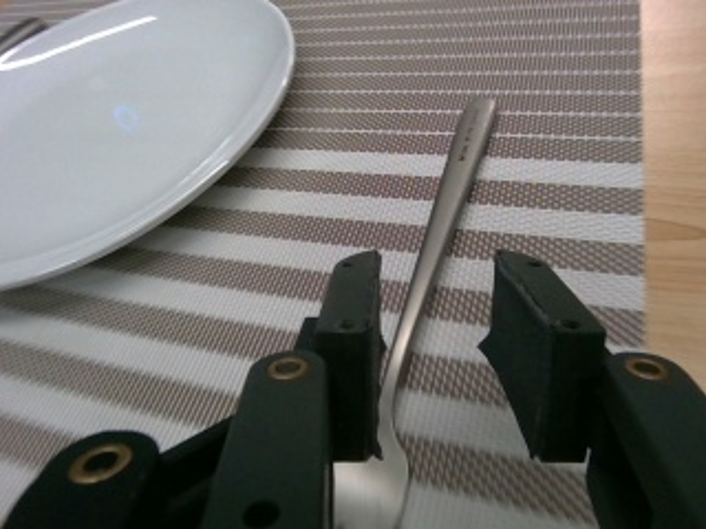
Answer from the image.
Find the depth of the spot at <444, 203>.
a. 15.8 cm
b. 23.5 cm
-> a
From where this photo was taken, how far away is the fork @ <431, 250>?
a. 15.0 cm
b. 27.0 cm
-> a
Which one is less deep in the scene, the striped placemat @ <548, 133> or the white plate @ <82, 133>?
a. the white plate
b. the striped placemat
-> b
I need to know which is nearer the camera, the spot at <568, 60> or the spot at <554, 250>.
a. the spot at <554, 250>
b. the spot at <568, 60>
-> a
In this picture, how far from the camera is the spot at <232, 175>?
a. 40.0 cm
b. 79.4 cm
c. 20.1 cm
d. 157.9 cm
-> c
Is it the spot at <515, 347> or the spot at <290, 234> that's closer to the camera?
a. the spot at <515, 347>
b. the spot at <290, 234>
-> a
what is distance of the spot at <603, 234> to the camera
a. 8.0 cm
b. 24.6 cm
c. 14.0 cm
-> c
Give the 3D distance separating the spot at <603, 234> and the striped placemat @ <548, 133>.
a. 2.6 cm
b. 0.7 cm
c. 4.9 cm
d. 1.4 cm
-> c
